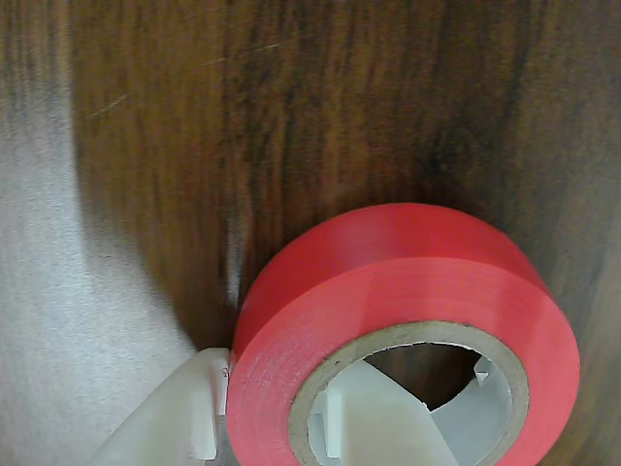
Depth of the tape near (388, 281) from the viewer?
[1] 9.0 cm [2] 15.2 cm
[1]
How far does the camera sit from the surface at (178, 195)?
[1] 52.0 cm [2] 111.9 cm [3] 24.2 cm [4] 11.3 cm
[4]
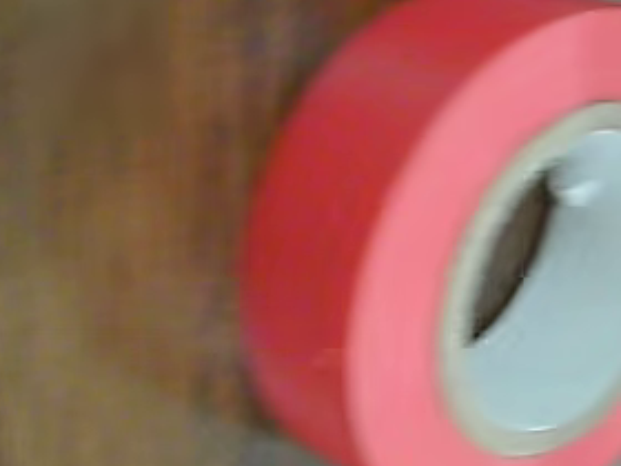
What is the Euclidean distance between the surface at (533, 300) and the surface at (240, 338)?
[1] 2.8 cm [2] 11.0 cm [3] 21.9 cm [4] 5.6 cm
[4]
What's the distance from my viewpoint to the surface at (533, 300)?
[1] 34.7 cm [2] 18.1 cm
[2]
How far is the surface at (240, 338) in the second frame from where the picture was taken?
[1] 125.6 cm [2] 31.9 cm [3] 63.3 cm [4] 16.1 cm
[4]
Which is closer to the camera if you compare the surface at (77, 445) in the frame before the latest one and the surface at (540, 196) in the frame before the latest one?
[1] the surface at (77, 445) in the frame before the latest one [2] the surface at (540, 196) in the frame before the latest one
[2]
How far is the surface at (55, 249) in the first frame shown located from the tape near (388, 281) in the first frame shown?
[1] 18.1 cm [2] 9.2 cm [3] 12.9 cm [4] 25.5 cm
[2]
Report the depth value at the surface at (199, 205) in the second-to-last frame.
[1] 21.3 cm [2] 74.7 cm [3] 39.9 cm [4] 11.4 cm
[4]
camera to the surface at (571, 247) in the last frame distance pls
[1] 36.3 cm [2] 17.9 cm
[2]
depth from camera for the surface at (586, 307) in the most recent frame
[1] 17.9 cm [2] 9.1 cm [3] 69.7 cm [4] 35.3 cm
[1]
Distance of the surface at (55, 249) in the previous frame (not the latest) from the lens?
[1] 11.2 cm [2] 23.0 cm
[1]
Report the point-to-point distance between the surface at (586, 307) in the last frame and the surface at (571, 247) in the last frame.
1.1 cm
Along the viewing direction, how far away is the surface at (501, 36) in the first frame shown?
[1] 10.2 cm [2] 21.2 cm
[1]
